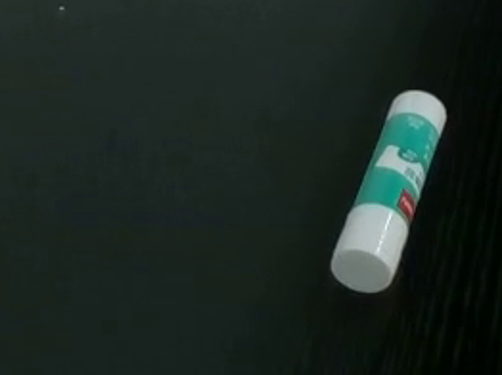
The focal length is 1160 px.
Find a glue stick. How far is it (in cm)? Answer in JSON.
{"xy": [366, 255], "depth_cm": 36.0}
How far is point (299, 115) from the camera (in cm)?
44.0
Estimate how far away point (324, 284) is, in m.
0.376
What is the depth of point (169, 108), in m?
0.447
